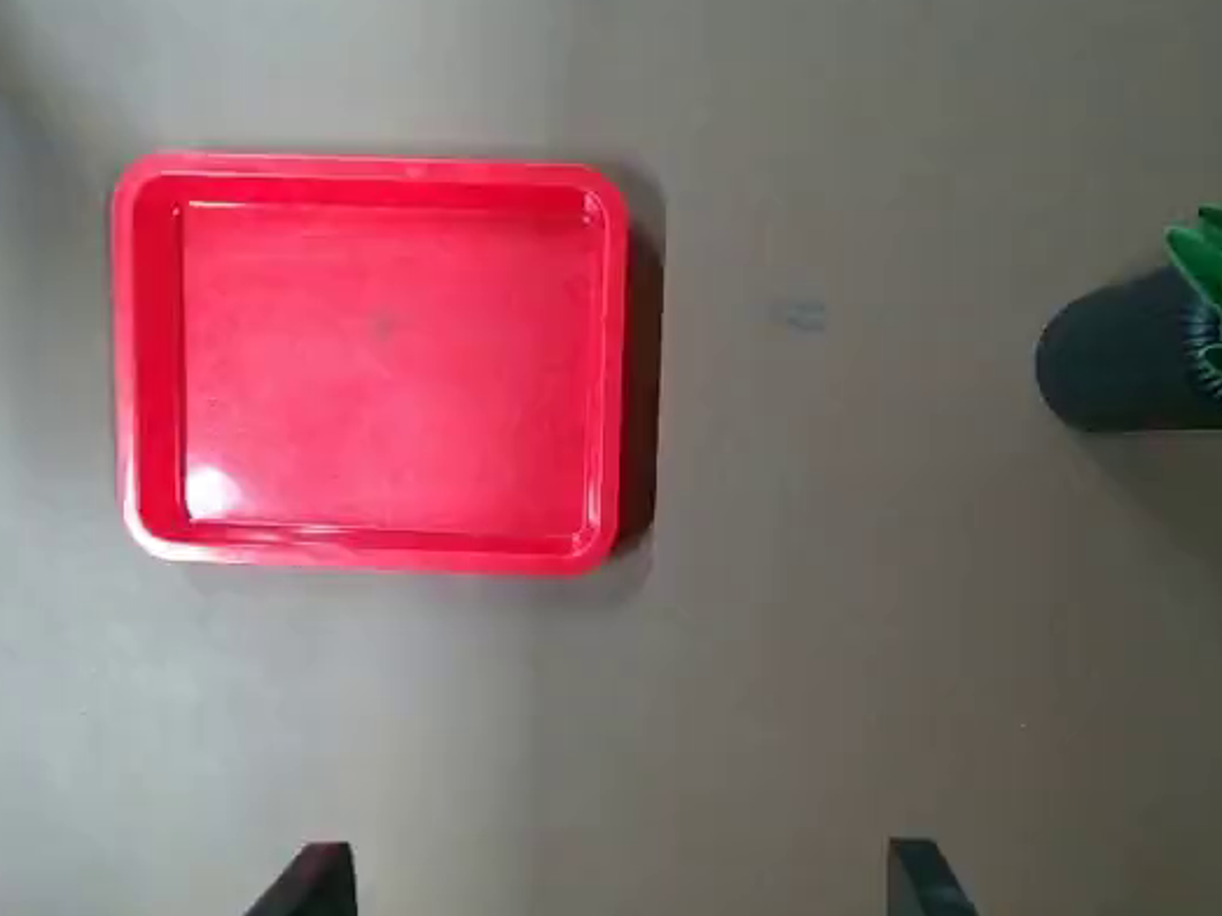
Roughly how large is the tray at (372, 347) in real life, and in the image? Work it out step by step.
Physical span ≈ 33.2 cm
Edge pixels: (114, 353), (621, 371)
Apparent span = √((621 − 114)² + (371 − 353)²) = 507 px
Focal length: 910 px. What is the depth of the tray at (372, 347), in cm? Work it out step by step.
Distance = focal length × physical span / apparent span = 910 × 33.2 / 507 = 59.6 cm
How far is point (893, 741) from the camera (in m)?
0.635
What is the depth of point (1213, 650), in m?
0.626
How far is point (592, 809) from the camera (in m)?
0.643
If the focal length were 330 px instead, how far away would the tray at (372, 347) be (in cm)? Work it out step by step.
Distance = focal length × physical span / apparent span = 330 × 33.2 / 507 = 21.6 cm
